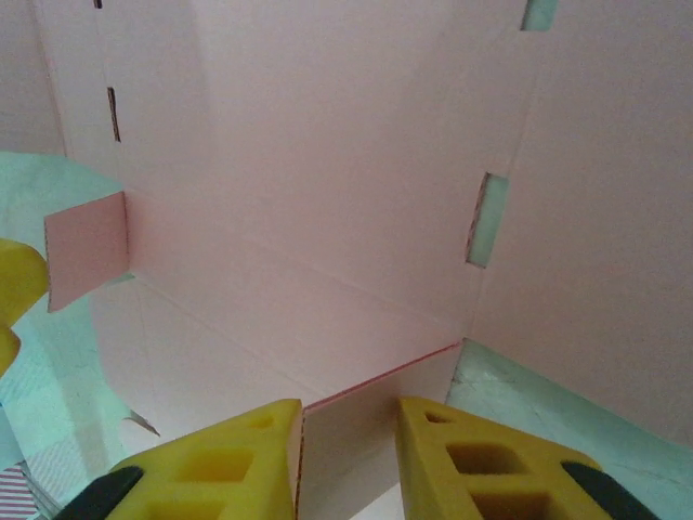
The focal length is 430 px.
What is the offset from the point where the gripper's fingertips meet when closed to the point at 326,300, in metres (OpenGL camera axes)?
(-0.006, 0.024, -0.031)

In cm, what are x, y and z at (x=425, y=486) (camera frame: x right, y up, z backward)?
(1.3, -3.4, -6.4)

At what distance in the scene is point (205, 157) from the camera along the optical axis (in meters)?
0.139

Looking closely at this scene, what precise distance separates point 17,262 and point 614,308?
0.170 meters

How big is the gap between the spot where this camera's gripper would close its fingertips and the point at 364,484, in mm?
15

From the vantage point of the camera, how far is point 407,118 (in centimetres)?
9.2

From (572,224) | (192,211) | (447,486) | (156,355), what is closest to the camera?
(447,486)

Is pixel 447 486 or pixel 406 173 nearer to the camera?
pixel 447 486

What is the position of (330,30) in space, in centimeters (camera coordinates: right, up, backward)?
(-0.2, 5.3, -9.7)

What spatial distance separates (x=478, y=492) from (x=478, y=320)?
0.045 m

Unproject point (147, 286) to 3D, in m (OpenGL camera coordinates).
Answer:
(-0.087, -0.011, -0.191)

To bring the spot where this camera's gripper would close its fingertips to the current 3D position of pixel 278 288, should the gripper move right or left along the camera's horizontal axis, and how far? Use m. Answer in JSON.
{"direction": "left", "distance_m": 0.021}

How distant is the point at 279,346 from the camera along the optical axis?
0.474 feet

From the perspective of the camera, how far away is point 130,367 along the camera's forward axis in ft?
0.764

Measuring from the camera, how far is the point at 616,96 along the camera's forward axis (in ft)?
0.227

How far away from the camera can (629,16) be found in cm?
6.5

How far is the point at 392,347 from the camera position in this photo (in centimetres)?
11.4

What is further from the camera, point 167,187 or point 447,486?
point 167,187

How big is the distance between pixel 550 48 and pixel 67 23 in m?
0.181

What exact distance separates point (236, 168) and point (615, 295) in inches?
4.11

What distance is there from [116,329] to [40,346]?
0.532 feet

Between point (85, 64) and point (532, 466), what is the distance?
0.654 feet

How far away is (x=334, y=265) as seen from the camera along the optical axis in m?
0.118

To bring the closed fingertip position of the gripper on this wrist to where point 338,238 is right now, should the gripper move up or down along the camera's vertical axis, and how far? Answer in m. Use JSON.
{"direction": "up", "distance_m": 0.041}

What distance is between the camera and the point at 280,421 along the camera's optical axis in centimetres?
7.8

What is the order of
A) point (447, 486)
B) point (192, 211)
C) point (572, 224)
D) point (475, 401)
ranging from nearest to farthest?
point (447, 486) < point (572, 224) < point (475, 401) < point (192, 211)
